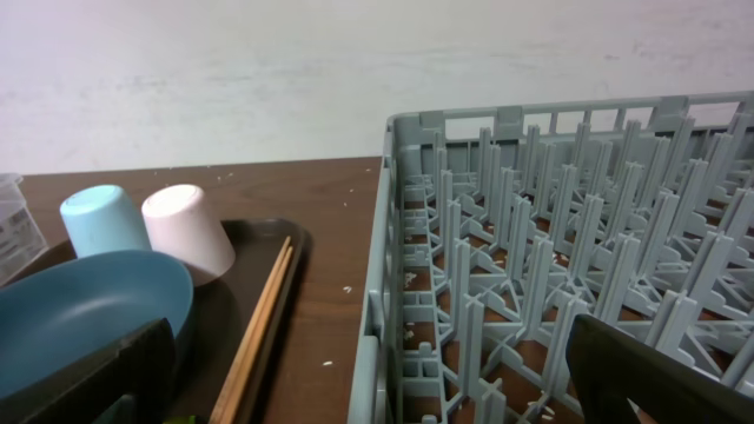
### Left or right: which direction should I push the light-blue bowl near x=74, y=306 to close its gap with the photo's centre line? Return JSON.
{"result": "right"}

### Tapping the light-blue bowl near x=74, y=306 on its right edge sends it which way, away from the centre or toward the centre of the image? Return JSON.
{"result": "away from the centre"}

